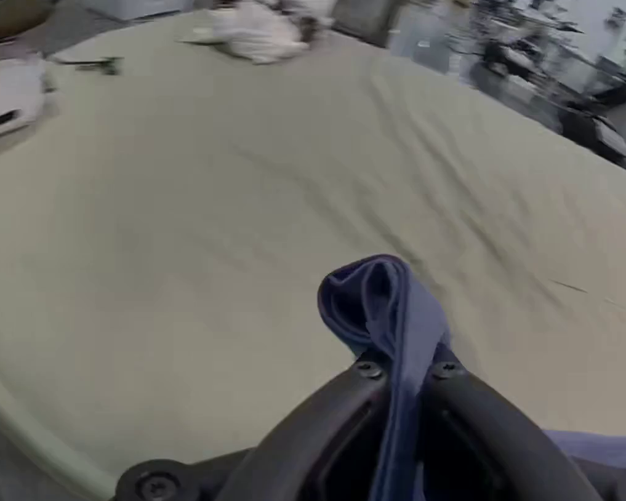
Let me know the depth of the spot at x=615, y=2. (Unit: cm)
302.3

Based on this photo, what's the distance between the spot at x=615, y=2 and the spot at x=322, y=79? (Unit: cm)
631.0

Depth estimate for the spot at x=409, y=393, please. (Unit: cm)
9.2

